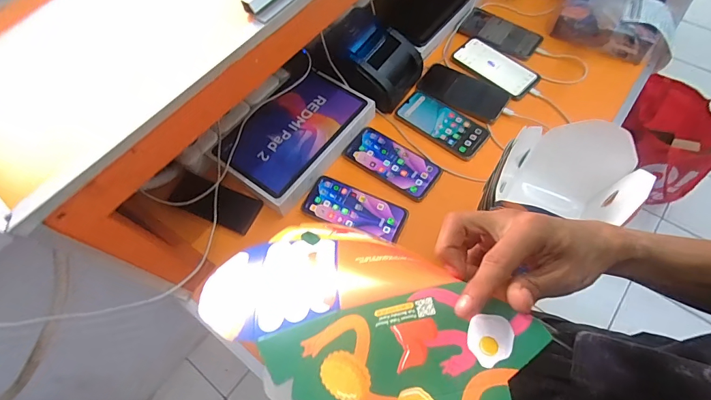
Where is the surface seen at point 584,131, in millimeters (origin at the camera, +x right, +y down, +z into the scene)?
(241, -73, 401)

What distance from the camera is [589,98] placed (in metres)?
0.889

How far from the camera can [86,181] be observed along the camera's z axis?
361 millimetres

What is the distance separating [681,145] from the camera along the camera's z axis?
4.236ft

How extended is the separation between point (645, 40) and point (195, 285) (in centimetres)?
93.3

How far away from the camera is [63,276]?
620 millimetres

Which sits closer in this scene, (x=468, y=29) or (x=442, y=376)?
(x=442, y=376)

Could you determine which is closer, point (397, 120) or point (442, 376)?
point (442, 376)

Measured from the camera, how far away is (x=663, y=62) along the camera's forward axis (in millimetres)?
797

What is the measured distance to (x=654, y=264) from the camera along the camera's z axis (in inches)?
11.58

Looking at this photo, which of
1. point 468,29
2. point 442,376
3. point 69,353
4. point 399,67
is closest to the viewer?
point 442,376

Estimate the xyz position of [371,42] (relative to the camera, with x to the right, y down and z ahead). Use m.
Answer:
(0.030, -0.300, 0.720)

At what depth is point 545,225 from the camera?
257mm

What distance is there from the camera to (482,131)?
2.311ft

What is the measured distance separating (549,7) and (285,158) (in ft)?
2.275

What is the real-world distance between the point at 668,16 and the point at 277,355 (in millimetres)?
993

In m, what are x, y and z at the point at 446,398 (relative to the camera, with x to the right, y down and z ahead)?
(0.054, 0.118, 0.229)

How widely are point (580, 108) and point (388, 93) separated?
0.525m

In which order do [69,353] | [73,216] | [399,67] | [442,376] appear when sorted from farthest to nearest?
[69,353] → [399,67] → [73,216] → [442,376]

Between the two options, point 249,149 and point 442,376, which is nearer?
point 442,376

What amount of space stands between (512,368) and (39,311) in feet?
2.458

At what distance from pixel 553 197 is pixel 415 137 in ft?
1.007

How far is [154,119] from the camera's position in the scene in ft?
1.253
